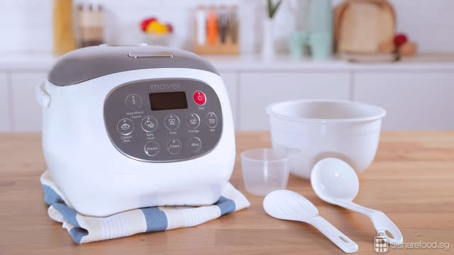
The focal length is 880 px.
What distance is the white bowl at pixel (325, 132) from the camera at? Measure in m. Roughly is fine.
1.3 metres.
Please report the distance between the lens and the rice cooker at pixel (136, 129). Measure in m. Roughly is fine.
1.2 metres.
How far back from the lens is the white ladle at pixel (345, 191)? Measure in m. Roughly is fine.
1.3 metres.
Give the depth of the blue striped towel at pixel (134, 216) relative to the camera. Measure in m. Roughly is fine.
1.2 metres.
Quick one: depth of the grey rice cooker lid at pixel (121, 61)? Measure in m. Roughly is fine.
1.2 metres.
